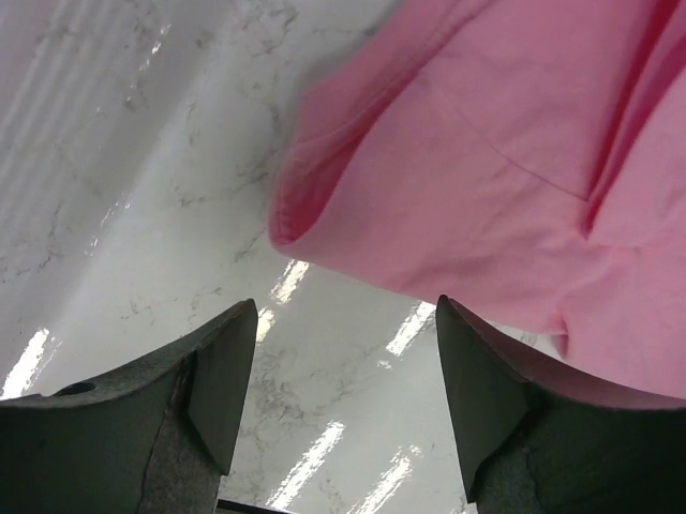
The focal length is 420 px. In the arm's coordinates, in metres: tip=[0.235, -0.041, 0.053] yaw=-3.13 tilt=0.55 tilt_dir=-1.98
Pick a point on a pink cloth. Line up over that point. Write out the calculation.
Pink cloth: pixel (489, 160)
Spot straight below the gripper: (323, 270)
Error right in the picture ≈ 0.079 m
Error up in the picture ≈ 0.044 m
Picture right, in the arm's axes = (cos(yaw), sin(yaw)) = (cos(-3.13), sin(-3.13)) = (-1.000, -0.012)
Picture up, in the arm's axes = (-sin(yaw), cos(yaw)) = (0.012, -1.000)
Move = error right * picture right + error up * picture up = 0.079 * (-1.000, -0.012) + 0.044 * (0.012, -1.000) = (-0.078, -0.045) m
Target = tip + move = (0.235, -0.041) + (-0.078, -0.045) = (0.157, -0.086) m
Distance to move = sqrt((-0.078)^2 + (-0.045)^2) = 0.090 m
Lined up before moving (within 0.02 m)? 0.090 >= 0.02, so no
